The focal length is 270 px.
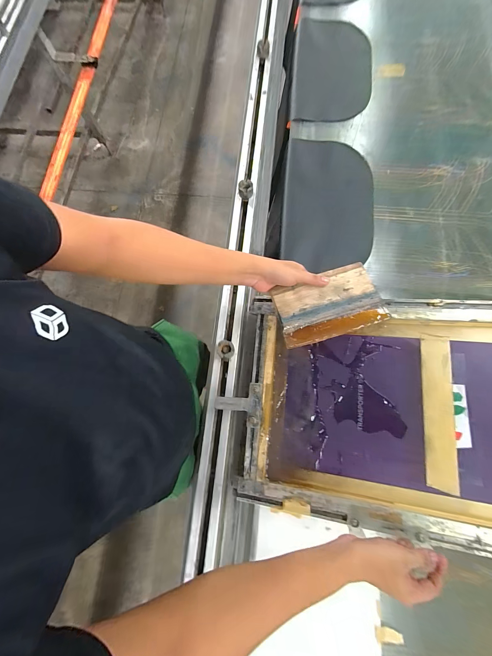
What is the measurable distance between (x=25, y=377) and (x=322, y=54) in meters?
1.143

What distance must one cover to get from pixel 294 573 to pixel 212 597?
103 mm

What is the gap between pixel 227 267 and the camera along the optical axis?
1.483 feet

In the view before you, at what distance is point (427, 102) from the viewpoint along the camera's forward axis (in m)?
0.724

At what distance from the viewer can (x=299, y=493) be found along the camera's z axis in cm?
48.2

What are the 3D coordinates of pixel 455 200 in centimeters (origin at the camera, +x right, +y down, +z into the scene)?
(51.8, -31.5, 67.4)

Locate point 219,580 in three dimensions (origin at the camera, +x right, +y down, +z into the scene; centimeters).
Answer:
(-3.2, 30.8, 33.3)

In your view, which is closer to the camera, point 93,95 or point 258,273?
point 258,273

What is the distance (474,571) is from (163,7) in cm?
311.8

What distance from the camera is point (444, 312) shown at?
0.484 metres

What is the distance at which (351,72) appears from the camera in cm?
79.4

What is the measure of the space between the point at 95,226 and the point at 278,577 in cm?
50.2

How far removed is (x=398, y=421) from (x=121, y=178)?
205.4 cm

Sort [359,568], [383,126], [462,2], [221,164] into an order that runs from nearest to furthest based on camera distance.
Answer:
[359,568]
[383,126]
[462,2]
[221,164]

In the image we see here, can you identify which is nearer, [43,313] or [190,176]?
[43,313]

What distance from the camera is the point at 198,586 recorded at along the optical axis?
325 millimetres

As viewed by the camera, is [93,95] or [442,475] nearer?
[442,475]

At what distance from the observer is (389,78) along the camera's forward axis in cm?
76.6

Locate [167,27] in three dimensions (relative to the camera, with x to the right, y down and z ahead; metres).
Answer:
(-0.559, -2.145, 1.944)

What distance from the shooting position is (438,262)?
64.6 cm

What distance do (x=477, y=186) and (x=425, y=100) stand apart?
275 mm

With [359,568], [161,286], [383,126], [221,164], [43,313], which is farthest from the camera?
[221,164]

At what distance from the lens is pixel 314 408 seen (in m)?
0.530
